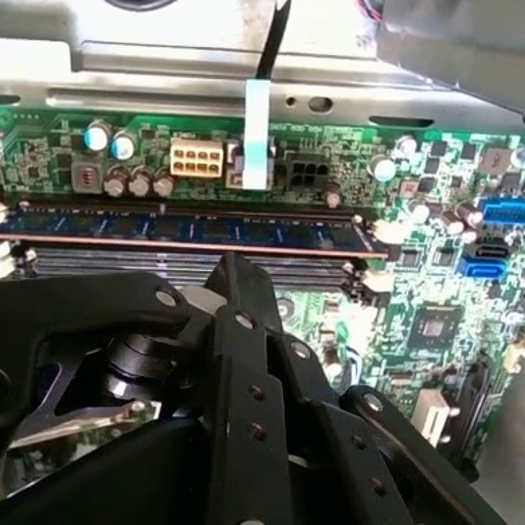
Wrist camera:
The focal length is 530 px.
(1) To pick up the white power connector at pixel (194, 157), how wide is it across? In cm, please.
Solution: Somewhere near 1.3 cm.
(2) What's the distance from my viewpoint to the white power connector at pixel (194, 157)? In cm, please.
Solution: Around 18.9 cm.
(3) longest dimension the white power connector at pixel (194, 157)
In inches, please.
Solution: It's 0.7 in long.
